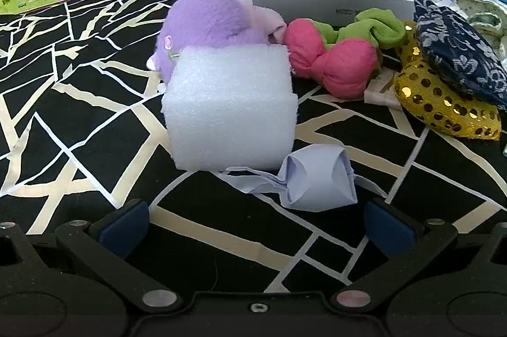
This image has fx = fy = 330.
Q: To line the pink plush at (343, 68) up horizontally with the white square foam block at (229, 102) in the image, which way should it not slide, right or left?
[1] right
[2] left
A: 1
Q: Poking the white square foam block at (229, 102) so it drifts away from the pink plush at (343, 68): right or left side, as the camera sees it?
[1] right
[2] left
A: 1
